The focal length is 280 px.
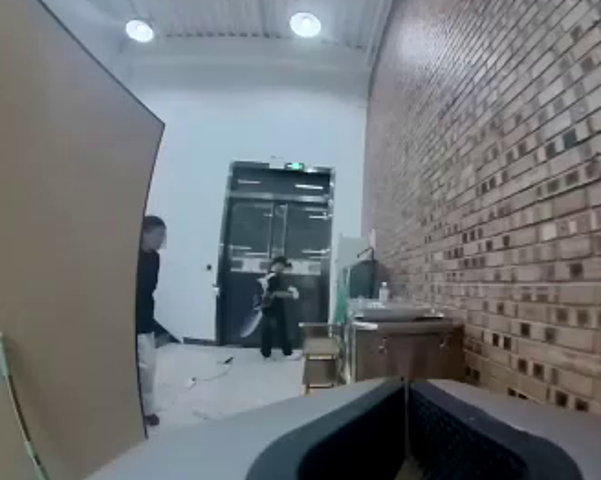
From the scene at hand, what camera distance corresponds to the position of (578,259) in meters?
0.442

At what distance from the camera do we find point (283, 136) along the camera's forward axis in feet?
15.478

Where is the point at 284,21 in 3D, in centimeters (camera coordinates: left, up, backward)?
(56.2, 384.4, -437.5)

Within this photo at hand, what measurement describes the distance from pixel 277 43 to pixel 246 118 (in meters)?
1.660

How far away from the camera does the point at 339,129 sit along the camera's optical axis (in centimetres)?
465.0

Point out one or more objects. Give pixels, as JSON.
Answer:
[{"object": "door handle", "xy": [21, 425]}]

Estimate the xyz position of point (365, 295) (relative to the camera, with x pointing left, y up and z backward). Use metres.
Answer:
(-0.512, -0.464, -2.219)

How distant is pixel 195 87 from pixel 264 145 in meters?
1.862

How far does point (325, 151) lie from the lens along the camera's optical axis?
4634 mm

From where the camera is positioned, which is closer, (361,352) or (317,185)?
(361,352)

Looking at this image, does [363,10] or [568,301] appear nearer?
[568,301]

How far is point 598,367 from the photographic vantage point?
349 mm

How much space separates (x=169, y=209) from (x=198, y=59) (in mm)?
2872

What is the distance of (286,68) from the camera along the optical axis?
15.805 feet

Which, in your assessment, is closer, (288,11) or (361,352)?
(361,352)

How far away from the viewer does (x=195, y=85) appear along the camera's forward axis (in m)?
4.968

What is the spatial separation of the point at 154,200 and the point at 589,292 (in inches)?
214.79

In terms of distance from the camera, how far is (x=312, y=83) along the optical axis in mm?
4757
